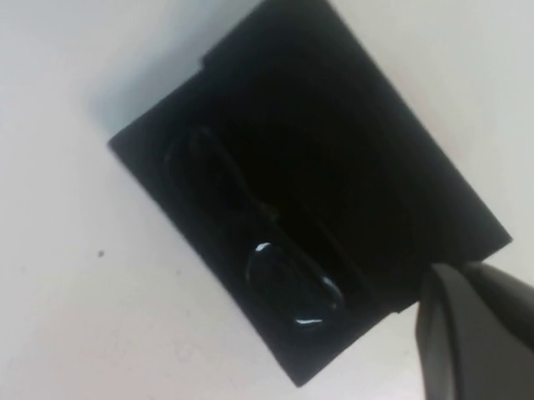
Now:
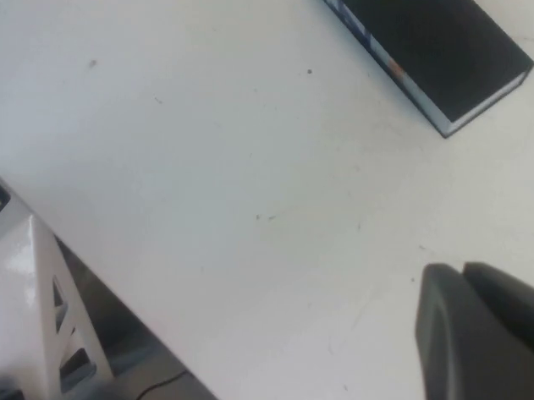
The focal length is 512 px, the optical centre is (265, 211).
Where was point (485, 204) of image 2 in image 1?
out of view
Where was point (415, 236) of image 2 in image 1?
out of view
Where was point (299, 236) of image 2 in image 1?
out of view
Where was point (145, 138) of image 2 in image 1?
out of view
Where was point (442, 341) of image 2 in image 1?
on the gripper
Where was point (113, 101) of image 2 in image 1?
out of view
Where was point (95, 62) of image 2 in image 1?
out of view
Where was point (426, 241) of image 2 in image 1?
out of view
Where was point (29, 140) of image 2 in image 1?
out of view
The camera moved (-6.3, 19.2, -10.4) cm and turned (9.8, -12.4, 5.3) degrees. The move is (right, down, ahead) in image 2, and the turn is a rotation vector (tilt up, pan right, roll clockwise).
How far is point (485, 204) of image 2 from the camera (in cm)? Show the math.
In image 1: out of view, so can't triangulate
Depth ≈ 37.4 cm
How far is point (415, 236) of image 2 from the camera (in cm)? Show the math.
In image 1: out of view, so can't triangulate
Depth ≈ 38.2 cm
